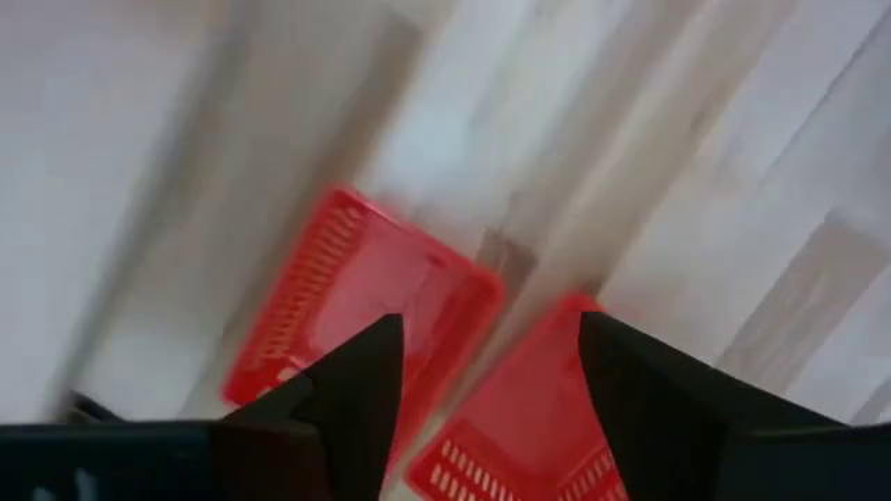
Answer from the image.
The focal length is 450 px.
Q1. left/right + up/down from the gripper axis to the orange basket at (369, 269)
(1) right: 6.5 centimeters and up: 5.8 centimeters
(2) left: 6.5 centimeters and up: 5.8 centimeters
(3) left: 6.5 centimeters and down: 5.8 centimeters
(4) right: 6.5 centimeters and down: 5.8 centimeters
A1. (3)

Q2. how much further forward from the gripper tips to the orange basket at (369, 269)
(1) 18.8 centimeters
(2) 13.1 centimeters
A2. (1)

